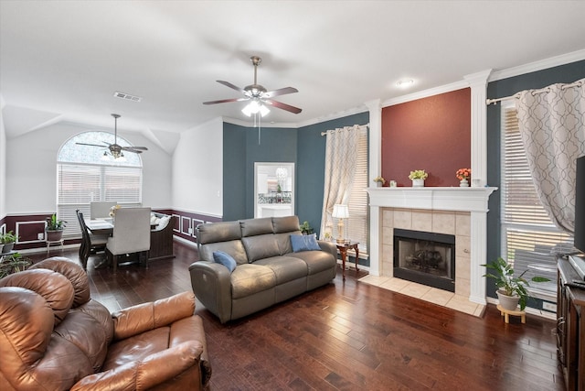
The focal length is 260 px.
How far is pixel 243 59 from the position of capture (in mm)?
3107

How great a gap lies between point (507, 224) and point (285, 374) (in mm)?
3325

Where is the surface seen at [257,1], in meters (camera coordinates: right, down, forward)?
(-0.29, -1.62, 2.18)

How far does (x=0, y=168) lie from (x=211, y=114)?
413 centimetres

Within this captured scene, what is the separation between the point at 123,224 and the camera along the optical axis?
466 cm

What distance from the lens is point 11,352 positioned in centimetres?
105

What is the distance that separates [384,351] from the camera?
2.45 m

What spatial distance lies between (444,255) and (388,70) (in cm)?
283

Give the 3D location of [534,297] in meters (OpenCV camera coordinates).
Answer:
(2.95, 1.24, 3.18)

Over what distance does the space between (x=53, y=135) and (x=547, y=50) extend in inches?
364

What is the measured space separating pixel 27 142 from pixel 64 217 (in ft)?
6.11

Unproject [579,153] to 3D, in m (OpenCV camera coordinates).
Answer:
(3.18, -0.47, 2.89)

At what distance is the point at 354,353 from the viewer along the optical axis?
2.40 meters

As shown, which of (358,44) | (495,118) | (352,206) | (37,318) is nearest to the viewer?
(37,318)

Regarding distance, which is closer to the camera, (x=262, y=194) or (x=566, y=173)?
(x=566, y=173)

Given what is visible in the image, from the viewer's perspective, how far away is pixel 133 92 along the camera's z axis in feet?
14.1

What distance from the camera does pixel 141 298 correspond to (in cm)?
359

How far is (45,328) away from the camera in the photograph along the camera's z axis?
45.5 inches

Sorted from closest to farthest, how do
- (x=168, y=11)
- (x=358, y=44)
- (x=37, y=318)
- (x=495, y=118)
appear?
(x=37, y=318)
(x=168, y=11)
(x=358, y=44)
(x=495, y=118)

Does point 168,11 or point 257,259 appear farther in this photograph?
point 257,259

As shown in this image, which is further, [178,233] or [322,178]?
[178,233]

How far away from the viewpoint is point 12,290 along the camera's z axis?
1.17m

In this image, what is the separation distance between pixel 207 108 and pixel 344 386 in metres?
4.88
